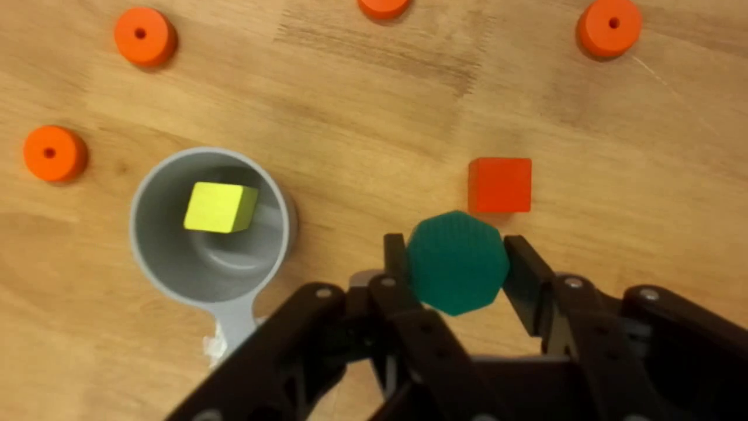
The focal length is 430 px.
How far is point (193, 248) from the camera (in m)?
0.278
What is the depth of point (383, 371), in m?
0.117
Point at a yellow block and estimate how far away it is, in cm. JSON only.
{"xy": [222, 202], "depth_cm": 24.9}
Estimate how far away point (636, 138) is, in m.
0.283
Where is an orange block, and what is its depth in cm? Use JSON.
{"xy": [499, 180], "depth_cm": 25.7}
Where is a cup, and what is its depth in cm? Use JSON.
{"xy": [211, 269], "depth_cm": 27.6}
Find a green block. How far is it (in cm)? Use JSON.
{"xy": [458, 259], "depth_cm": 15.9}
